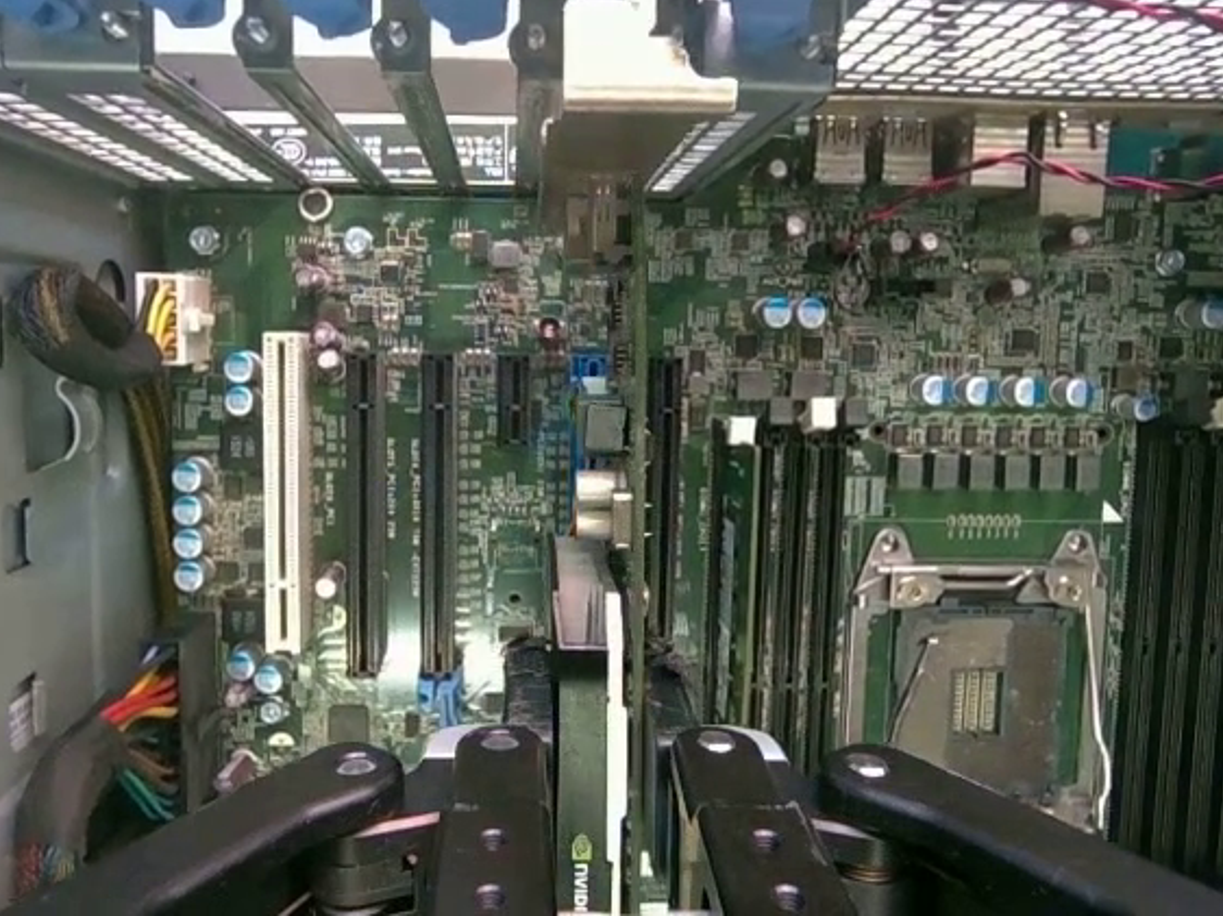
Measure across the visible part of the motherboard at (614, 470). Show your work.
True size ≈ 27.3 cm
Edges: (177, 438), (1131, 510)
Apparent size = √((1131 − 177)² + (510 − 438)²) = 957 px
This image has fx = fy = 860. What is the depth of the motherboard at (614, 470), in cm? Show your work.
Depth = focal length × true size ÷ apparent size = 860 × 27.3 ÷ 957 = 24.5 cm
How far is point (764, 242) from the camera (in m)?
0.237
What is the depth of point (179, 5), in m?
0.115
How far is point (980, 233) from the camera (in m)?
0.239
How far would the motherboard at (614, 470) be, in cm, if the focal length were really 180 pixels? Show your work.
Depth = focal length × true size ÷ apparent size = 180 × 27.3 ÷ 957 = 5.1 cm
